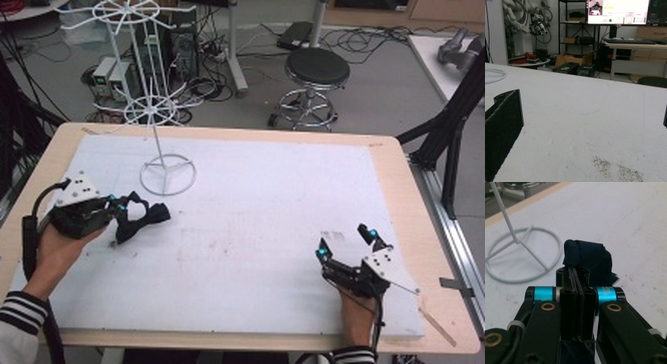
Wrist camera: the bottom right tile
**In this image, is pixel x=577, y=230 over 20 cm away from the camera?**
yep

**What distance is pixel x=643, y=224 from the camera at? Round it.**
32 cm

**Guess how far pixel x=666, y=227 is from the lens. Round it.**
32 cm

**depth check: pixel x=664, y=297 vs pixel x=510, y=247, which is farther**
pixel x=510, y=247

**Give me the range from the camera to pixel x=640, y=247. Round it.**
28 cm

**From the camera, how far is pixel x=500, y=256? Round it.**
28 cm

